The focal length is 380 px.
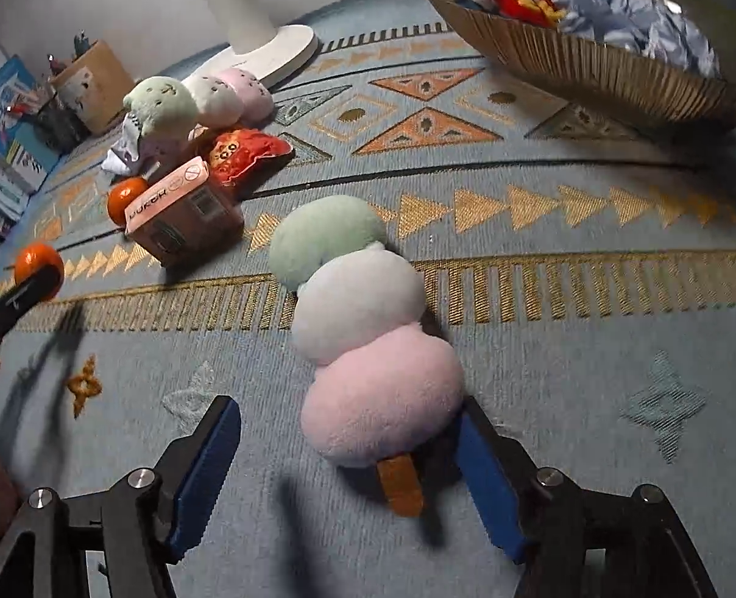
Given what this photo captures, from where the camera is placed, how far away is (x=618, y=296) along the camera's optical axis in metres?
0.133

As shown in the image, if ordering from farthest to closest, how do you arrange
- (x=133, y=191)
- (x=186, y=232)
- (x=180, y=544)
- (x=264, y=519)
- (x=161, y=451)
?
(x=133, y=191) → (x=186, y=232) → (x=161, y=451) → (x=264, y=519) → (x=180, y=544)

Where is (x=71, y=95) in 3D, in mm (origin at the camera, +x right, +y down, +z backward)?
(-384, -274, -322)

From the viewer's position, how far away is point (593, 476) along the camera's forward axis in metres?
0.105

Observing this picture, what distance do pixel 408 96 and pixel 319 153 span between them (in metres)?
0.076

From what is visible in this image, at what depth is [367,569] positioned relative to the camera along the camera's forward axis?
0.109 metres

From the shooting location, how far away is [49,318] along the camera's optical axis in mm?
230

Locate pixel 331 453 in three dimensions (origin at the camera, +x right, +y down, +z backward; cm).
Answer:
(-1.0, 4.6, -10.6)

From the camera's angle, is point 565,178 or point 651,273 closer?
point 651,273

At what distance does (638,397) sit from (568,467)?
3.9 cm

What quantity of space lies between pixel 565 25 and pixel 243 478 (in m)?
0.314

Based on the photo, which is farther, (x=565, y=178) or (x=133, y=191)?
(x=133, y=191)

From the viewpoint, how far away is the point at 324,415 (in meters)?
0.107

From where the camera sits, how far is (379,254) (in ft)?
0.438

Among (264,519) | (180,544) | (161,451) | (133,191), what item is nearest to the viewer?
(180,544)

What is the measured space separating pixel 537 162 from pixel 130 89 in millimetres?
512

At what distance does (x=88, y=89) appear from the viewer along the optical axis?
329 millimetres

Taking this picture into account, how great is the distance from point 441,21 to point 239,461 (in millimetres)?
389

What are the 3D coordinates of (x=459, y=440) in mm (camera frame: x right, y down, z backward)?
(29, 44, -108)

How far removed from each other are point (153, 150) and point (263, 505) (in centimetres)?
22.9

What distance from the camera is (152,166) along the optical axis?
0.934 ft

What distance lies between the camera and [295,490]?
0.130 m
